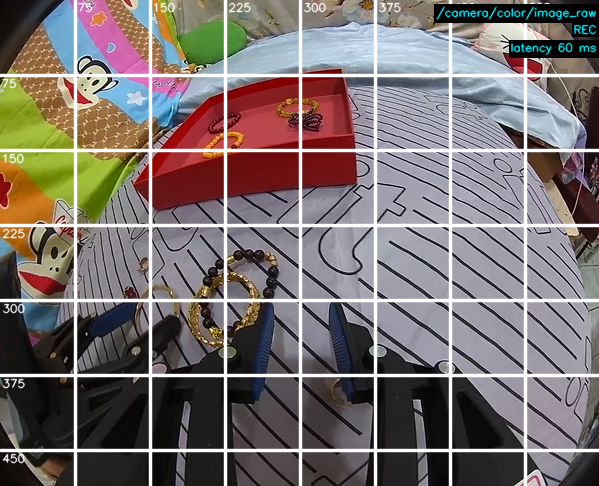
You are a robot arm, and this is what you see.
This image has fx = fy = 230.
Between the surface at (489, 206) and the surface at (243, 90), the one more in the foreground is the surface at (489, 206).
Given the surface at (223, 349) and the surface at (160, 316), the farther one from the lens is the surface at (160, 316).
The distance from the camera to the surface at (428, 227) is 15.7 cm.
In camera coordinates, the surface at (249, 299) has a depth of 16.0 cm.
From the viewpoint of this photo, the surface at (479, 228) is 14.4 cm away.
